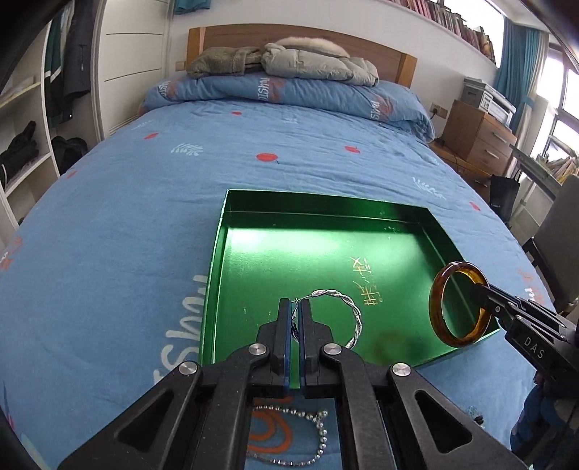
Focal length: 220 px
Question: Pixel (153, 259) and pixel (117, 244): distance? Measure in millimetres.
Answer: 69

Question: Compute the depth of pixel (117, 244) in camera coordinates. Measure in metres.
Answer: 0.214

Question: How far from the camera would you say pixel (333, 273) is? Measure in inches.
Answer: 9.1

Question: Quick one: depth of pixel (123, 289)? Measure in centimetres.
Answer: 17.6

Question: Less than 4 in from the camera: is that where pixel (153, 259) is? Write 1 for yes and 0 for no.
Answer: 0

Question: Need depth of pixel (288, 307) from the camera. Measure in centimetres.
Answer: 11.0

